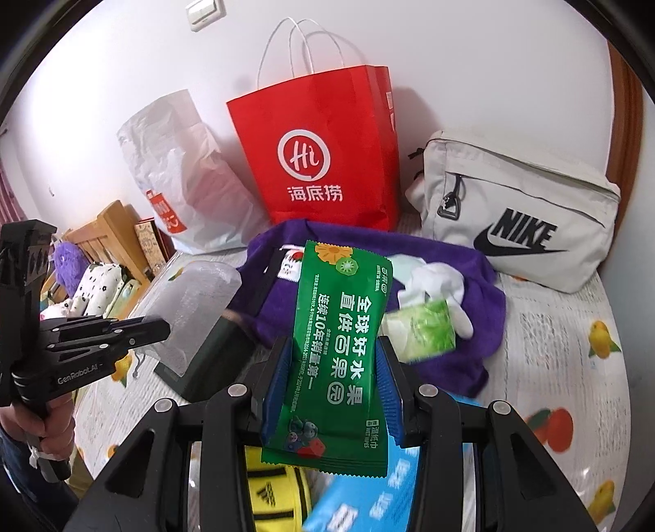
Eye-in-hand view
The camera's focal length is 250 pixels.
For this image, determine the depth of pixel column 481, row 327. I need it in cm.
23.0cm

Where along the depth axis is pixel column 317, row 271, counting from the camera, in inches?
5.3in

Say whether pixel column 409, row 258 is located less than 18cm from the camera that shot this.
nope

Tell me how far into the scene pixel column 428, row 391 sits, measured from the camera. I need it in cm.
7.6cm

